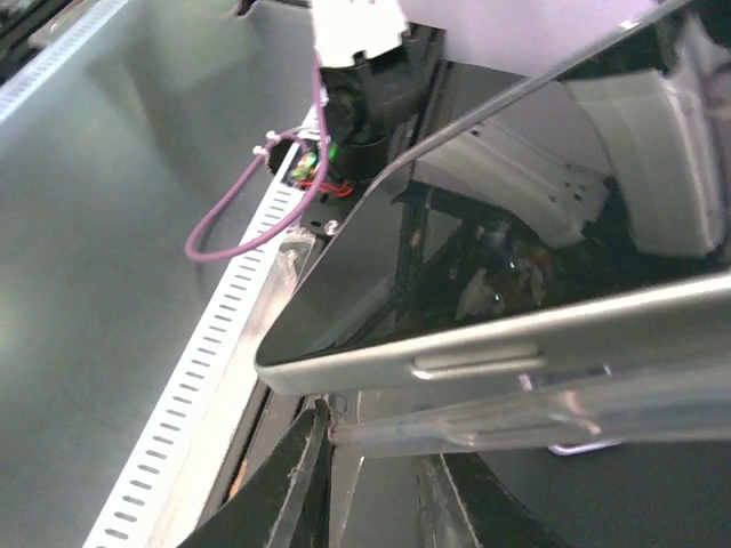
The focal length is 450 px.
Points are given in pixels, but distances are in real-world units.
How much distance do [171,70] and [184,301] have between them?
35.5 centimetres

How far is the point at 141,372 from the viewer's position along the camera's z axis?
0.38 metres

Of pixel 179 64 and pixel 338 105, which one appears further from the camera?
pixel 179 64

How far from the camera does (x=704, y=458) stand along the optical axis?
35.9cm

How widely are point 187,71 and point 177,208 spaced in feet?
0.77

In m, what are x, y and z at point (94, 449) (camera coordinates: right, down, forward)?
(-0.208, 0.136, 0.345)

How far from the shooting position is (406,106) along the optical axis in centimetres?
38.7

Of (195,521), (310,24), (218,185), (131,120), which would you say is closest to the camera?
(195,521)

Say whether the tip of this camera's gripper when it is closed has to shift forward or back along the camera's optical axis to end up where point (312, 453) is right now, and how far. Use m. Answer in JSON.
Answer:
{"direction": "back", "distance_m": 0.023}

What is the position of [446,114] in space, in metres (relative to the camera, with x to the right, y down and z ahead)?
(0.108, -0.204, 0.566)

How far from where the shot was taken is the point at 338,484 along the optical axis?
1.113ft

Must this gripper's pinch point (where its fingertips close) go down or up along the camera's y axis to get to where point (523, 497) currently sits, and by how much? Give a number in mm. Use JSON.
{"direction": "down", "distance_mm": 137}

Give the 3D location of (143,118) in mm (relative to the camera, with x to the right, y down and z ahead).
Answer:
(-264, -191, 537)

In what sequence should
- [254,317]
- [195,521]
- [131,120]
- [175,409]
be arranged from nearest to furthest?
1. [195,521]
2. [175,409]
3. [254,317]
4. [131,120]

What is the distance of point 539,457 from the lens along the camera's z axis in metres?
0.35

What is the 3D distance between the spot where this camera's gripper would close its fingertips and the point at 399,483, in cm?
27.7

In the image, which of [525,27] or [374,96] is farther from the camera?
[525,27]

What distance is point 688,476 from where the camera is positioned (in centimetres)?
35.1

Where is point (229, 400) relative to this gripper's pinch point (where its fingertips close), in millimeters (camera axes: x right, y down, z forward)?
(-112, 70, 274)

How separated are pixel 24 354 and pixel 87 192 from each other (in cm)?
18.3

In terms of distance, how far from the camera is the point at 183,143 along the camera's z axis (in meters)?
0.52

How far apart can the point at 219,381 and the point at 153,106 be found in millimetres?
372

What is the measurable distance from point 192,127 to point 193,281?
0.22 meters

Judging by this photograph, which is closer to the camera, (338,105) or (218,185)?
(338,105)

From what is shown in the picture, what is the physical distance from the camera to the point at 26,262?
16.86 inches

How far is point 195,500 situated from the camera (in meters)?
0.33
